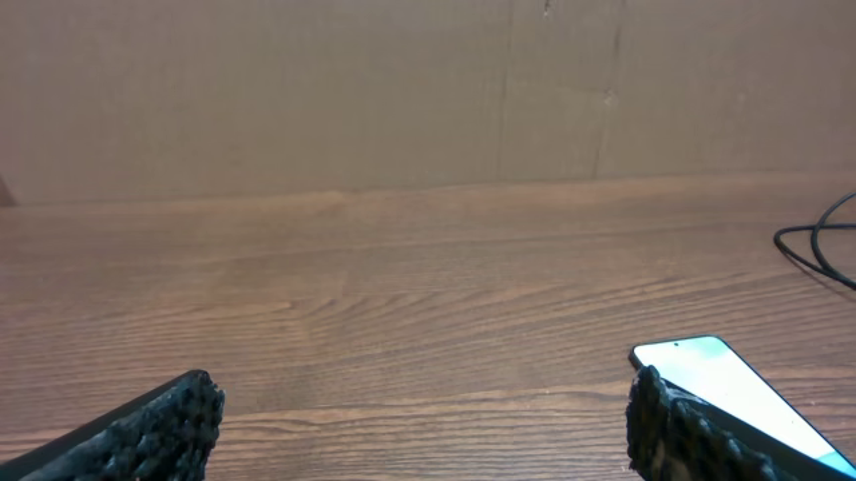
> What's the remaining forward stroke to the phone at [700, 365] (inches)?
6.8 in.
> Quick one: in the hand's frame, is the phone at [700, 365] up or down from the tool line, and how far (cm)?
14.8 cm down.
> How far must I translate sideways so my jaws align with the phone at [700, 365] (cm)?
19.8 cm right.
